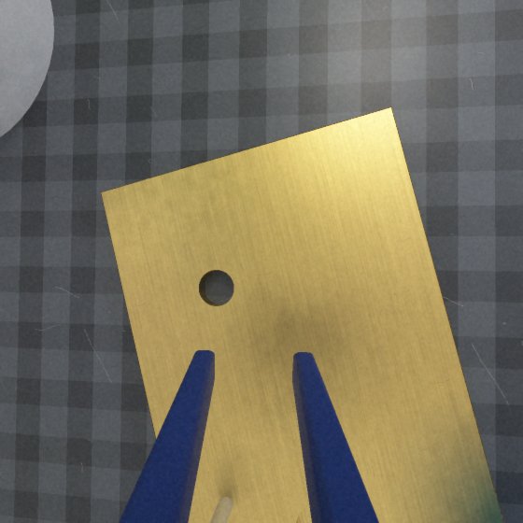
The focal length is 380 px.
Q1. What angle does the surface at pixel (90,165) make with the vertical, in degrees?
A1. 90

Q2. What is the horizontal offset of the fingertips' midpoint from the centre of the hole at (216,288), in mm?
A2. 33

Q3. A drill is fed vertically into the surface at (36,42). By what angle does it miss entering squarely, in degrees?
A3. 89

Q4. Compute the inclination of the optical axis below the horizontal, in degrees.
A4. 82

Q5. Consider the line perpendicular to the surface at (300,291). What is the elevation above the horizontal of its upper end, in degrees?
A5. 90

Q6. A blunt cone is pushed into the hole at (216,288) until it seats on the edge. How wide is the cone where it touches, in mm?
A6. 16

